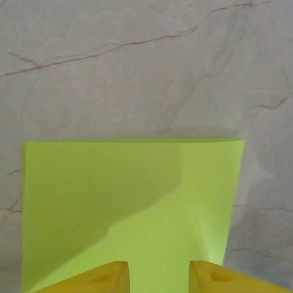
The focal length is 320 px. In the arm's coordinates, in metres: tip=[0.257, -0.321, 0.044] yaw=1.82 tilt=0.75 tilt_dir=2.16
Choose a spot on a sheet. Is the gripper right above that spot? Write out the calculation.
Sheet: pixel (128, 222)
Where the gripper would land: (110, 246)
Error right in the picture: about 0.008 m
Error up in the picture: about 0.007 m
Picture right, in the arm's axes = (cos(yaw), sin(yaw)) = (cos(1.82), sin(1.82)) = (-0.247, 0.969)
Picture up, in the arm's axes = (-sin(yaw), cos(yaw)) = (-0.969, -0.247)
Move = error right * picture right + error up * picture up = 0.008 * (-0.247, 0.969) + 0.007 * (-0.969, -0.247) = (-0.009, 0.006) m
New position = tip + move = (0.257, -0.321) + (-0.009, 0.006) = (0.248, -0.315) m
Distance to move = sqrt((-0.009)^2 + 0.006^2) = 0.011 m
Lined up (within 0.02 m)? 0.011 < 0.02, so yes
